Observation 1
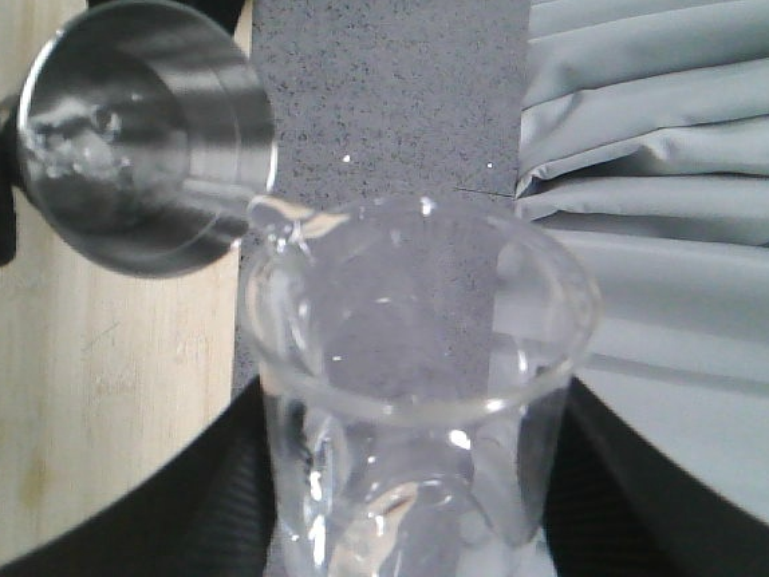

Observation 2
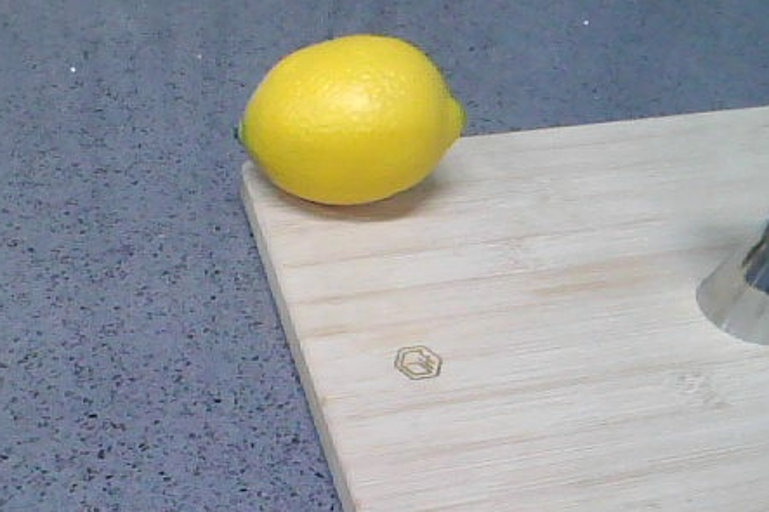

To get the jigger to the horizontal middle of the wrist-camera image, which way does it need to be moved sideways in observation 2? left
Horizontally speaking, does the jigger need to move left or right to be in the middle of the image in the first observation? right
